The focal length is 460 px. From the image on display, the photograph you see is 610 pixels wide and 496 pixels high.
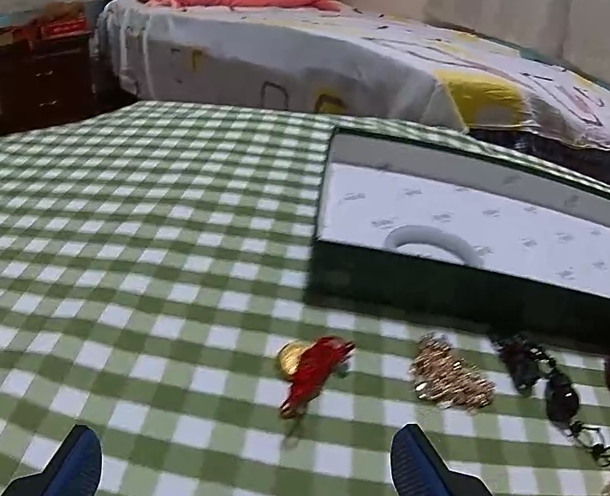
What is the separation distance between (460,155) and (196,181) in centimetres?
24.4

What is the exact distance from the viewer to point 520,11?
1.712 meters

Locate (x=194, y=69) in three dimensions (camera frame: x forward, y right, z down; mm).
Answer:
(1248, -305, -531)

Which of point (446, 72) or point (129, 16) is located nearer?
point (446, 72)

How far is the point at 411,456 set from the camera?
0.330ft

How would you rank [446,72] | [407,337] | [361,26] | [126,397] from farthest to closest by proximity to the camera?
[361,26] → [446,72] → [407,337] → [126,397]

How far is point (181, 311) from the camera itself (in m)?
0.234

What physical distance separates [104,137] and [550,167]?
61.1 centimetres

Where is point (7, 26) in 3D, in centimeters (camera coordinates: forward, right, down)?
(175.0, -141.2, -118.6)

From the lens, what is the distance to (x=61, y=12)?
1.732 meters

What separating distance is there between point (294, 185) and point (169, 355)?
8.32 inches

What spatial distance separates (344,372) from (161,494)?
102mm

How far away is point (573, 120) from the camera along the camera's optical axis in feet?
2.996

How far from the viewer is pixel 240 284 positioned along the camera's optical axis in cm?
26.0

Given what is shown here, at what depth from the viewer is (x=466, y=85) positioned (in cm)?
66.1

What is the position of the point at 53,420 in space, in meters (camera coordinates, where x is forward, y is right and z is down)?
(0.163, -0.106, 0.071)

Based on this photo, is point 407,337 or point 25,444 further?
point 407,337

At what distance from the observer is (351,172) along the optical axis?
1.359 ft

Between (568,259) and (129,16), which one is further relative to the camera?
(129,16)

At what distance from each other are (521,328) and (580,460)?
0.092 meters

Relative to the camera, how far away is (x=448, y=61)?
2.642 ft

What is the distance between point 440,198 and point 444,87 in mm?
317

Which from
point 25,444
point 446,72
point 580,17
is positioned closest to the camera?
point 25,444
